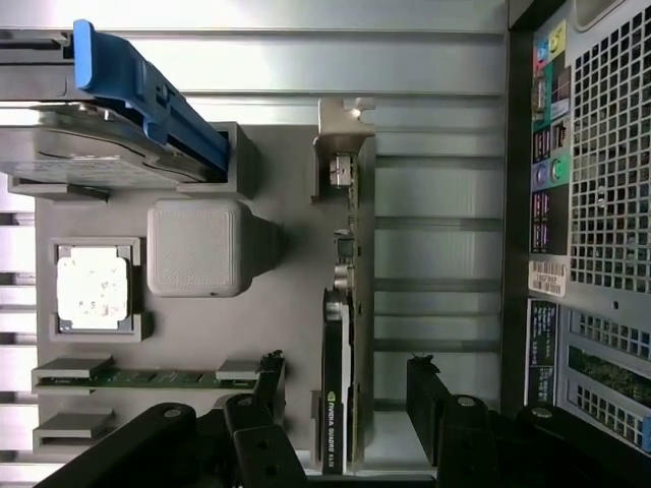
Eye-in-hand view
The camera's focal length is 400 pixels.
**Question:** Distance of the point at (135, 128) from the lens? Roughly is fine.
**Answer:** 0.12 meters

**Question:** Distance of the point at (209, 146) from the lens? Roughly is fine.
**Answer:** 0.19 meters

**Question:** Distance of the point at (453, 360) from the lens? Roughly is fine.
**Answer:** 0.26 meters

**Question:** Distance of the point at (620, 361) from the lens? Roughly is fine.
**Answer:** 0.18 meters

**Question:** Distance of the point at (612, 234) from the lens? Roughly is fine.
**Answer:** 0.17 meters

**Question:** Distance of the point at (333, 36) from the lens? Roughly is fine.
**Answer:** 0.26 meters

